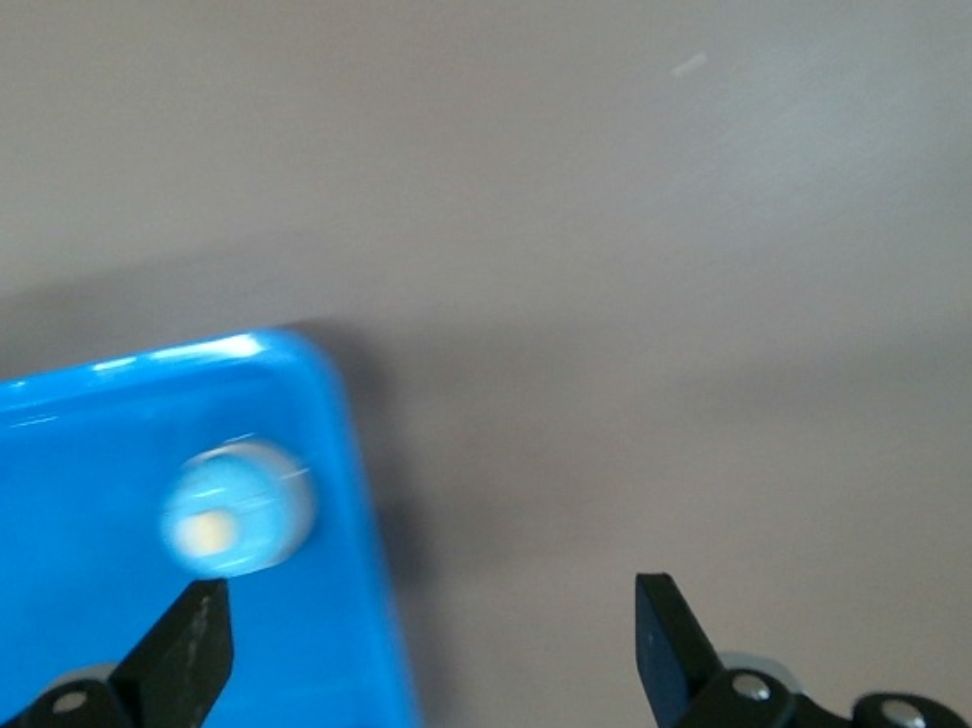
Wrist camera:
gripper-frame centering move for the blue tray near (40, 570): left: 22.3cm; down: 8.9cm
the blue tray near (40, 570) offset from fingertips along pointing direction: 19.6cm
